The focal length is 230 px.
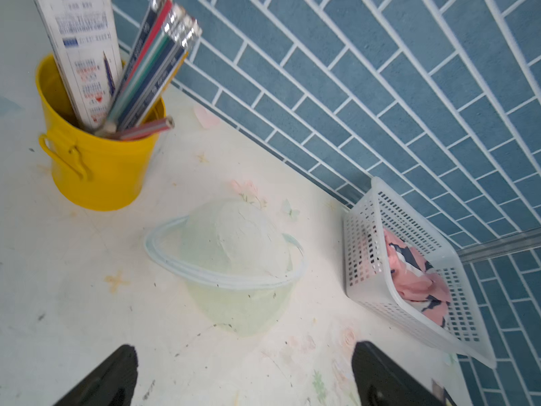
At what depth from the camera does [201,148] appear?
376 millimetres

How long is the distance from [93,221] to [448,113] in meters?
0.559

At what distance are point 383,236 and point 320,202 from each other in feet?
0.516

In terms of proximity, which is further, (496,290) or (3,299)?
(496,290)

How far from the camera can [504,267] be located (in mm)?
685

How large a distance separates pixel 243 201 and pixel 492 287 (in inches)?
29.64

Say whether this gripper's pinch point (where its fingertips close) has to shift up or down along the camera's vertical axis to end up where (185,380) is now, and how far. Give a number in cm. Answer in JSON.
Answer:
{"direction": "down", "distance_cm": 12.1}

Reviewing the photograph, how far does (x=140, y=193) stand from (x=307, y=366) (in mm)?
324

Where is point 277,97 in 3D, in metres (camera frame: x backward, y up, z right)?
(-0.413, 0.174, 0.010)

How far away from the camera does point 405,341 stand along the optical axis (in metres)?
0.503

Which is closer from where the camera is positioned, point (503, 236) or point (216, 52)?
point (216, 52)

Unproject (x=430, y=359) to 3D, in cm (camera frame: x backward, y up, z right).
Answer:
(-53.8, -33.0, 35.7)

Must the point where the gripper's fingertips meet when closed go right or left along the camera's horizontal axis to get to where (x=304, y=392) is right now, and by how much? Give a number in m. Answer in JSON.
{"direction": "right", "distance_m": 0.055}

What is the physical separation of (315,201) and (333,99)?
19.7 centimetres

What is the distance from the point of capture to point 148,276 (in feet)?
0.800

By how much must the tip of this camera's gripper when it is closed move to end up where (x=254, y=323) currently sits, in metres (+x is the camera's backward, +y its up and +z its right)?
(-0.209, -0.100, -0.013)

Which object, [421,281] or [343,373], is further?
[421,281]

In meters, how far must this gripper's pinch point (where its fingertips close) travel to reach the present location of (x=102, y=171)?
0.191

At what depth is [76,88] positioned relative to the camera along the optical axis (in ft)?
0.554

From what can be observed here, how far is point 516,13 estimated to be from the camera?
32.6 cm

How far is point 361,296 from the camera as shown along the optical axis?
41.8 cm

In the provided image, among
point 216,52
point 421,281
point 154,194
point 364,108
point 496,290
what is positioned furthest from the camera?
point 496,290

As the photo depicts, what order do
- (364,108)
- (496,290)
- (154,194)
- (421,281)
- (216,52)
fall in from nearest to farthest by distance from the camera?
1. (154,194)
2. (216,52)
3. (364,108)
4. (421,281)
5. (496,290)

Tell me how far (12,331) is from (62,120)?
167 mm

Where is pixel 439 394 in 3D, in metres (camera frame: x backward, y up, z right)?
(-0.494, -0.373, 0.348)

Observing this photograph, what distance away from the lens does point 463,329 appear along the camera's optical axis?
52.7 centimetres

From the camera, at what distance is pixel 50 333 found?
0.571 ft
